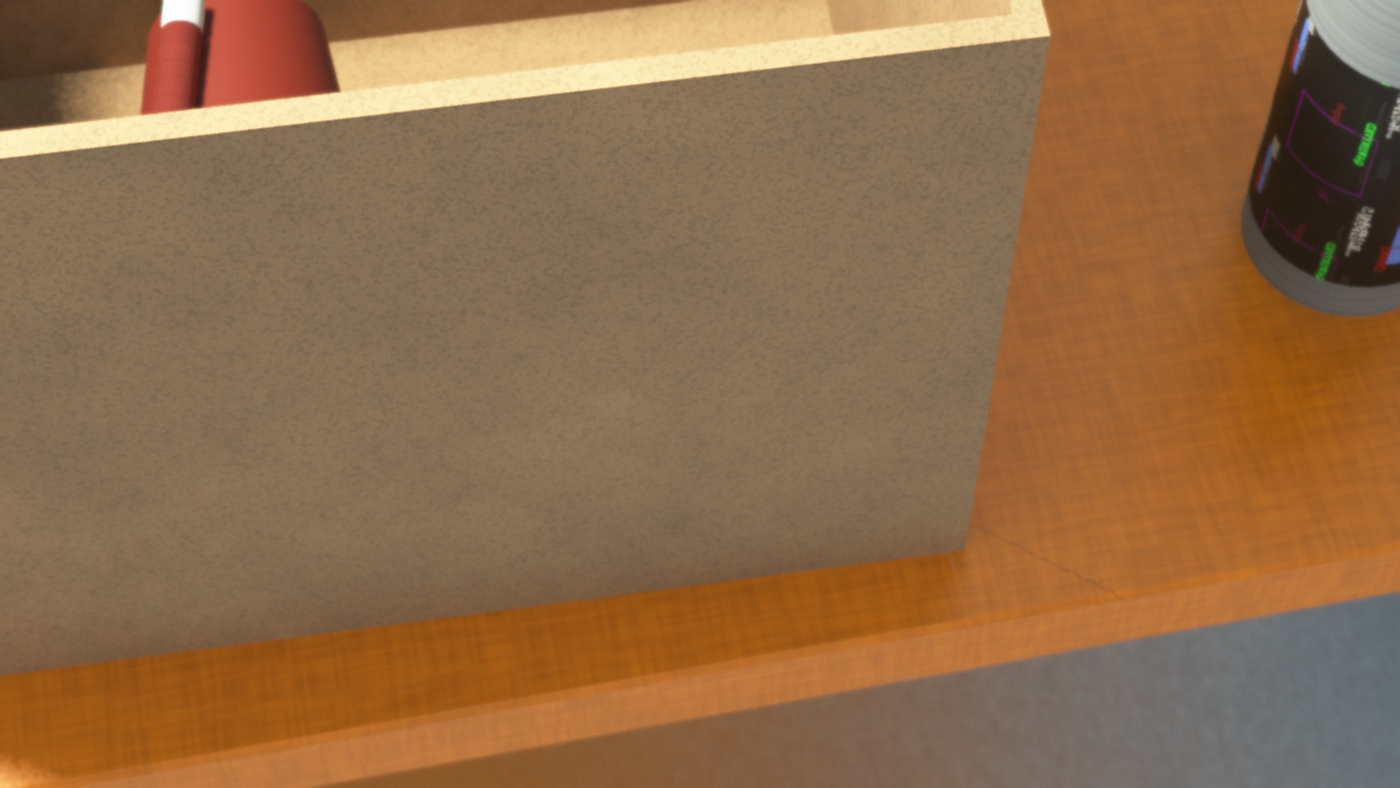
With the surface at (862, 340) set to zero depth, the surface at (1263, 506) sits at 0.11 m.
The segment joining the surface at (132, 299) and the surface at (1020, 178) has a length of 0.19 m.
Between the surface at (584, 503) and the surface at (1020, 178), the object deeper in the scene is the surface at (584, 503).
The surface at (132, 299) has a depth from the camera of 0.59 m.
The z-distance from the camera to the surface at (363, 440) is 0.65 m.
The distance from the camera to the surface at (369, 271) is 0.59 m.
